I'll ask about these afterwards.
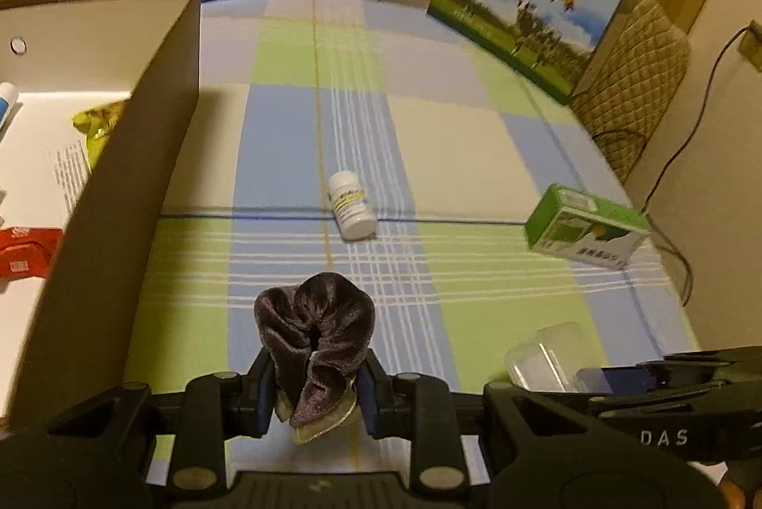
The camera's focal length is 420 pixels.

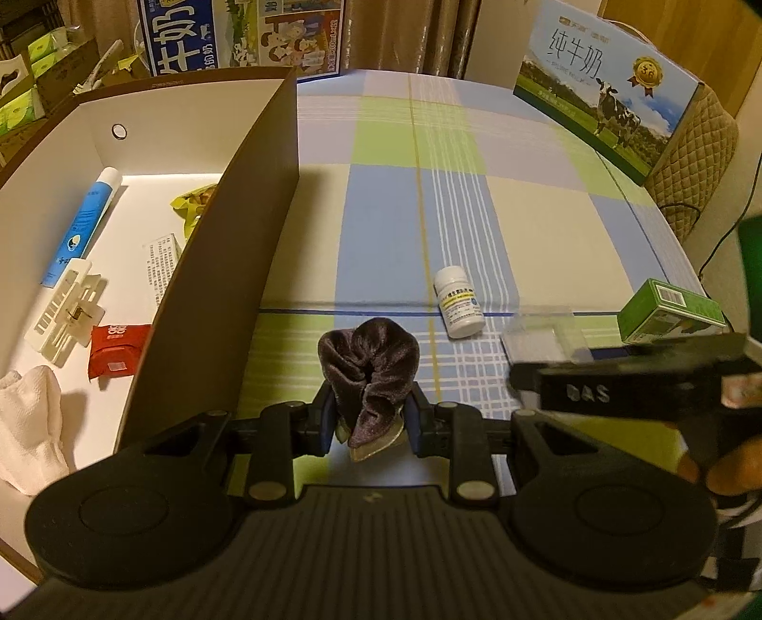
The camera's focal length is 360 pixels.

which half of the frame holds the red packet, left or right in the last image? left
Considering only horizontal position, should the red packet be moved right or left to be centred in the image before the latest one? right
